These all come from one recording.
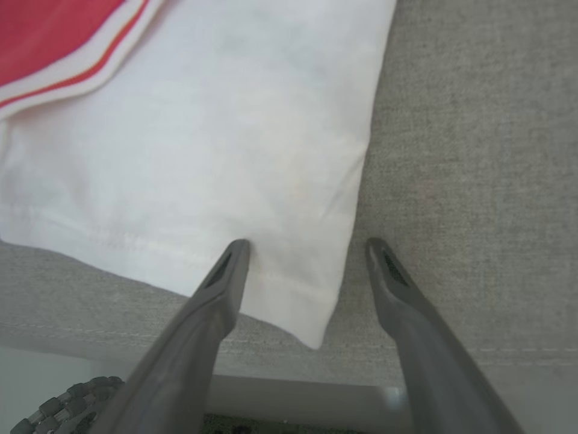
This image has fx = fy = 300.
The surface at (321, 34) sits 8.3 centimetres from the camera.
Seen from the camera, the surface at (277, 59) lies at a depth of 8.9 centimetres.
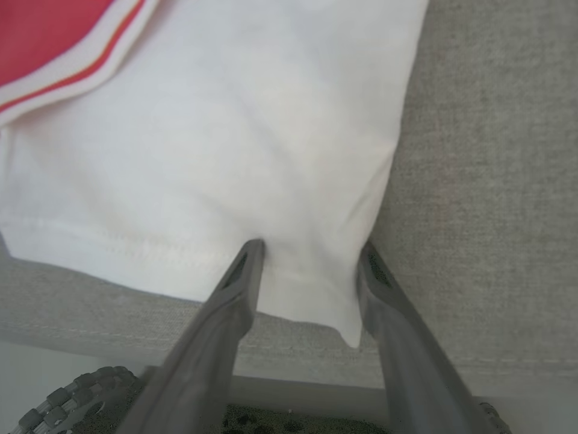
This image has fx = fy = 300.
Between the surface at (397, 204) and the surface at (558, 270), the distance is 4.8 centimetres.
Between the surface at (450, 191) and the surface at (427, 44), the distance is 3.7 centimetres.
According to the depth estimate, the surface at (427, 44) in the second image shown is 6.8 centimetres from the camera.
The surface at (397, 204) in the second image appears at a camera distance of 8.2 centimetres.
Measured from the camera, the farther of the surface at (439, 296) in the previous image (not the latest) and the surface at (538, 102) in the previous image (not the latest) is the surface at (439, 296) in the previous image (not the latest).
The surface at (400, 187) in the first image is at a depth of 8.8 centimetres.
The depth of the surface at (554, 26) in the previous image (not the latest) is 6.5 centimetres.
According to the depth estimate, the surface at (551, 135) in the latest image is 6.4 centimetres from the camera.
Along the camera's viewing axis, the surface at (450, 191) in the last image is 7.6 centimetres out.
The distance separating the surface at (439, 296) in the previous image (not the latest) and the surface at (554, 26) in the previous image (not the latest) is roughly 8.2 centimetres.
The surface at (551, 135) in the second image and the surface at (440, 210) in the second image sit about 3.1 centimetres from each other.
